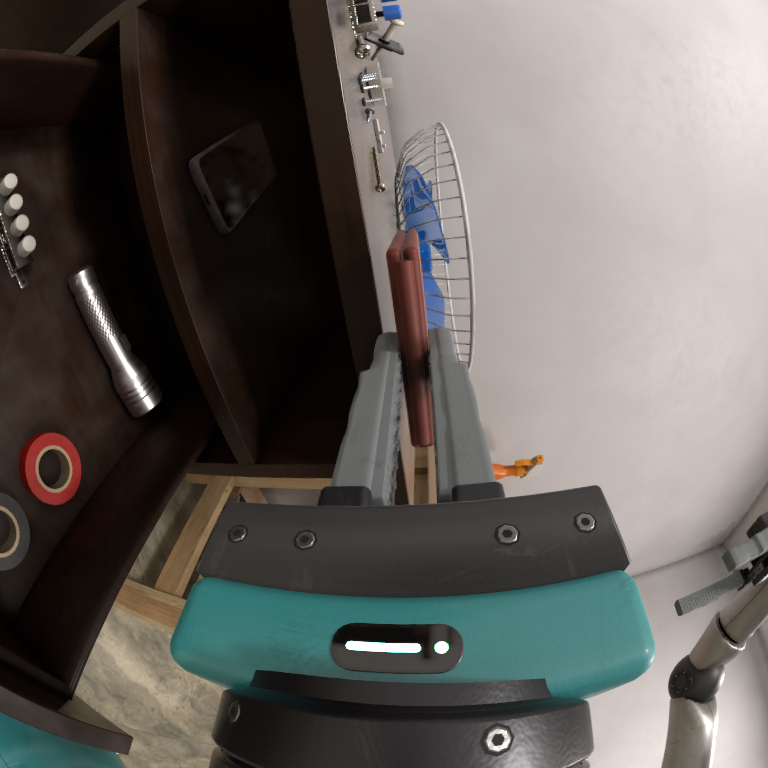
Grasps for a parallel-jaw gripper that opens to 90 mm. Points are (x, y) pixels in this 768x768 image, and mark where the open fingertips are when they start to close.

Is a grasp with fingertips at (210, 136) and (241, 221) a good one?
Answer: Yes

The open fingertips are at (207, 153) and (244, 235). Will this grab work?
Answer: No

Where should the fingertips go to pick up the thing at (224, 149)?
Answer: [[222, 129], [253, 207]]

